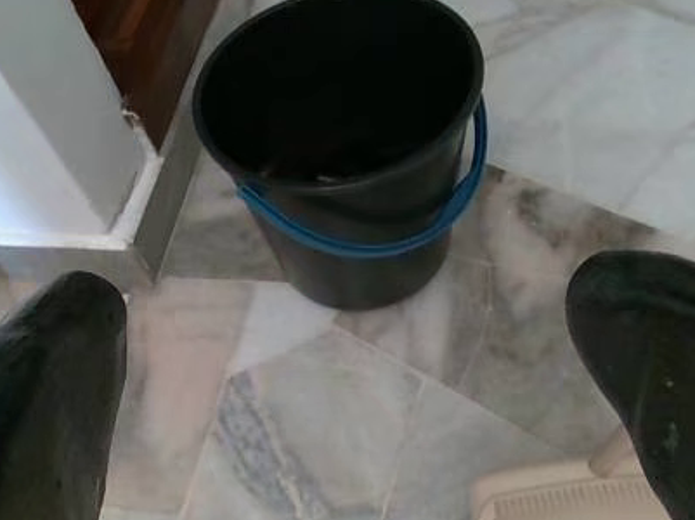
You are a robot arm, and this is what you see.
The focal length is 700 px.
farther item, the spot at <593, 146> vs the spot at <555, 435>	The spot at <593, 146>
3D dist the spot at <44, 383> to the spot at <555, 435>	29.6 in
depth at the spot at <44, 383>	2.6 in
3D dist the spot at <501, 42> to the spot at <437, 300>	18.4 in
the spot at <437, 300>/the spot at <584, 66> farther from lens	The spot at <584, 66>
the spot at <501, 42> depth from viewpoint	43.7 in
the spot at <245, 503> z distance from camera	29.5 in
